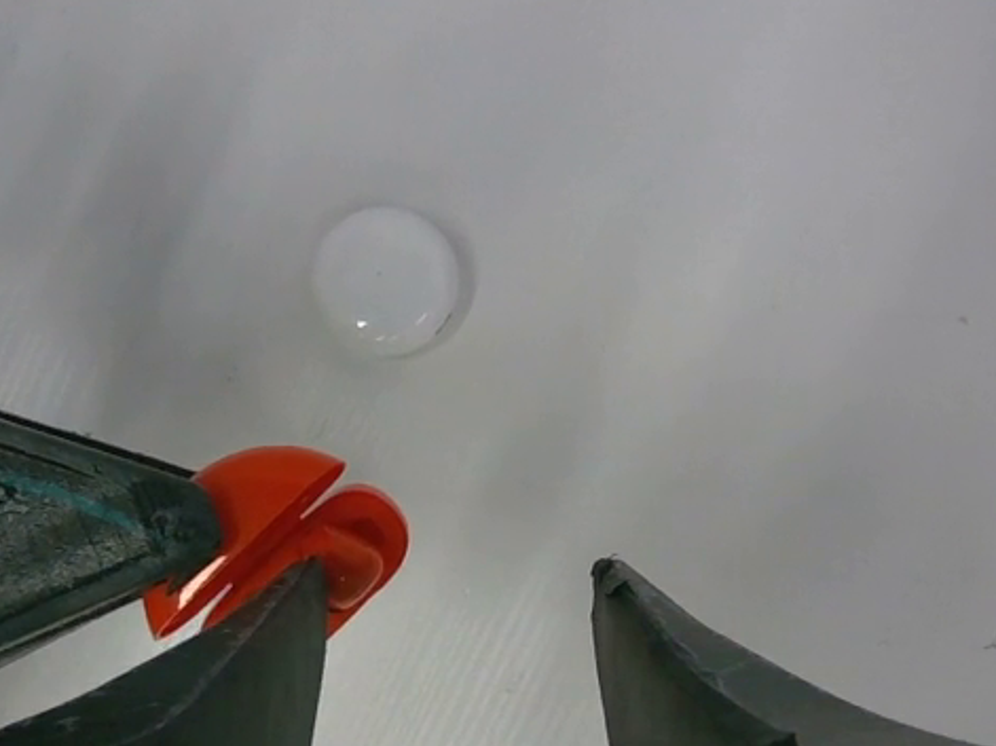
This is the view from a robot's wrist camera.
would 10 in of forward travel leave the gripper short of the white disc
no

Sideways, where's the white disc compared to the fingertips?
1.0 in to the left

